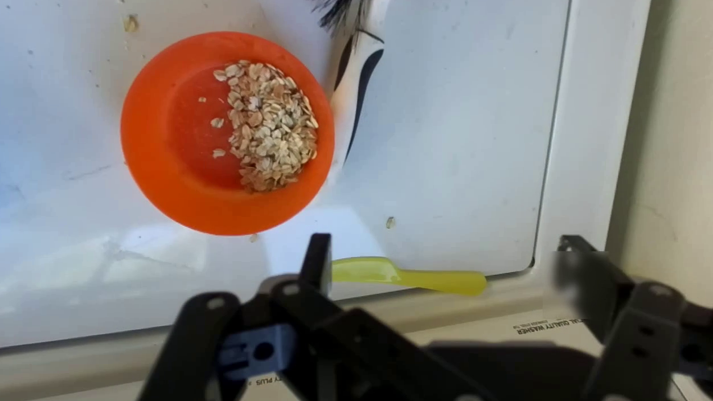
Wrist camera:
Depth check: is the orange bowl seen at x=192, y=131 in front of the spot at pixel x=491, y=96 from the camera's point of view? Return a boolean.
true
